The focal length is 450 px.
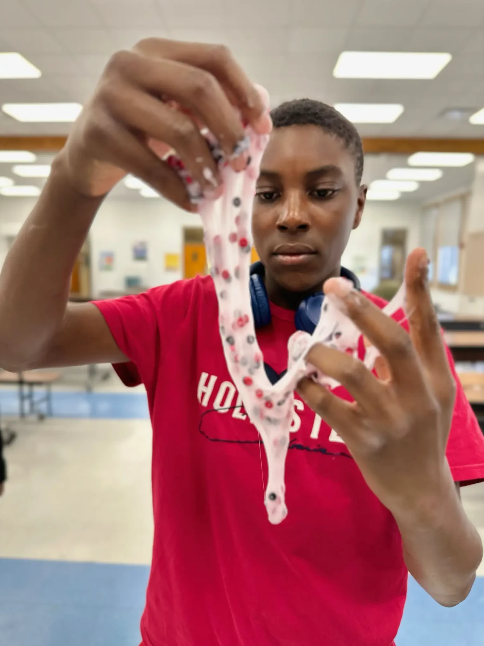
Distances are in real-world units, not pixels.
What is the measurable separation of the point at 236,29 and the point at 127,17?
73cm

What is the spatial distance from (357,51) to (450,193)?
246 inches

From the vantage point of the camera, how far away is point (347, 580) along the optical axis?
2.37ft

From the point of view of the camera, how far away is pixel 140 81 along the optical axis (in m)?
0.43

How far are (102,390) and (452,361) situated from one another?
535cm

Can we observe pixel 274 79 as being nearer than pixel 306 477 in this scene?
No

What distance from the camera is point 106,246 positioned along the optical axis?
9.79 metres

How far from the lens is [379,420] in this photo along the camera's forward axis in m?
0.44

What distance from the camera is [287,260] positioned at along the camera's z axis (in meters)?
0.66

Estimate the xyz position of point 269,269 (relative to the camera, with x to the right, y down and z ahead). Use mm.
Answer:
(44, -85, 713)

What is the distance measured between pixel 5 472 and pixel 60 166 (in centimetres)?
250

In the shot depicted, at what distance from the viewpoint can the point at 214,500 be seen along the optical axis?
76 centimetres

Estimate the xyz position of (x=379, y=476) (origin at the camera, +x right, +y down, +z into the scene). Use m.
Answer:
(0.14, 0.16, 0.47)

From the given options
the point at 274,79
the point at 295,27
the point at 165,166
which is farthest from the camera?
the point at 274,79

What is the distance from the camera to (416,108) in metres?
4.51

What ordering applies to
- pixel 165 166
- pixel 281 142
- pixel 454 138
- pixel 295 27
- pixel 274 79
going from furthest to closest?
pixel 454 138 → pixel 274 79 → pixel 295 27 → pixel 281 142 → pixel 165 166

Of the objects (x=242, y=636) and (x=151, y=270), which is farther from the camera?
(x=151, y=270)

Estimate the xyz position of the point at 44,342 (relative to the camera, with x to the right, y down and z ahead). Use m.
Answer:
(-0.29, 0.03, 0.67)

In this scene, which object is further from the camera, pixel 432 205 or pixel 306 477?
pixel 432 205

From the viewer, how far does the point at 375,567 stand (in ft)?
2.42

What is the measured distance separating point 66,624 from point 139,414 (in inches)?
105

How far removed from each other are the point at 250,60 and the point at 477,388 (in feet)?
10.00

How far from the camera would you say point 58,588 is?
7.01 feet
